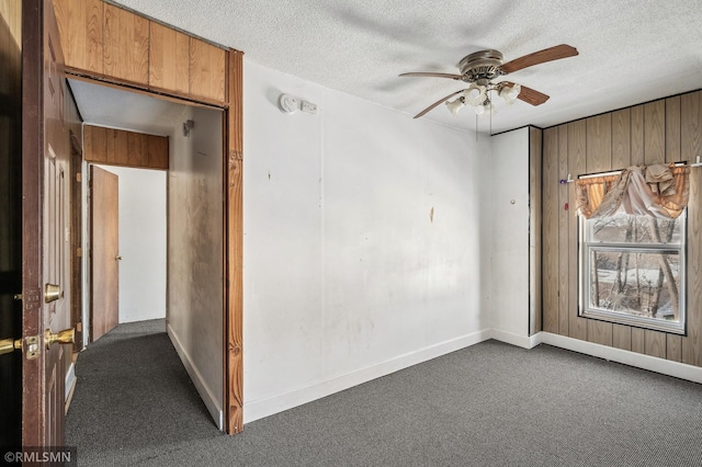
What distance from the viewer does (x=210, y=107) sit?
2184 mm

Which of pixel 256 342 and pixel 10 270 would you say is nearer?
pixel 10 270

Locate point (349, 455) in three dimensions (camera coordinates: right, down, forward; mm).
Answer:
(-10, 1314, 2018)

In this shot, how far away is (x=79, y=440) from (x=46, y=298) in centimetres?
179

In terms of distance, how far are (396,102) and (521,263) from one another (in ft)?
7.61

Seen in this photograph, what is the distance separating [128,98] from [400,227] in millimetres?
2662

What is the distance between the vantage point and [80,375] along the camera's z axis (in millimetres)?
3051

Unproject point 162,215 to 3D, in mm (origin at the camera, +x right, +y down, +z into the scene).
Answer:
(-2957, -284, 5359)

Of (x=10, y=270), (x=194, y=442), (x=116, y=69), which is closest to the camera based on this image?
(x=10, y=270)

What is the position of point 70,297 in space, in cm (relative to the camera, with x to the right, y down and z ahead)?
(-247, 56, 300)

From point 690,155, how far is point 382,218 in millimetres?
2697

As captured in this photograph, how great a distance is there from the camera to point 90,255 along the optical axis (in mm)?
3971

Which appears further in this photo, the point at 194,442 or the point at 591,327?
the point at 591,327

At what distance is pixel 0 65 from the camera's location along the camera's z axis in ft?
3.94

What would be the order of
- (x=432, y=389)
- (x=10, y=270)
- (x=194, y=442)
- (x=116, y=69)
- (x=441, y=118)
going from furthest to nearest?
(x=441, y=118)
(x=432, y=389)
(x=194, y=442)
(x=116, y=69)
(x=10, y=270)

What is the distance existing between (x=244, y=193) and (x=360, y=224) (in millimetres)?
1075

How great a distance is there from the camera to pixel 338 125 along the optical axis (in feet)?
9.39

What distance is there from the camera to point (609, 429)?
2268mm

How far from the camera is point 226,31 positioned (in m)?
2.01

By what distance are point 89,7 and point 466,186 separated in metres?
3.53

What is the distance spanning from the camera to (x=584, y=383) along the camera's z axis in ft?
9.63

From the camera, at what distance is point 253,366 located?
2.39 meters

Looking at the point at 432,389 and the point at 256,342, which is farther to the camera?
the point at 432,389
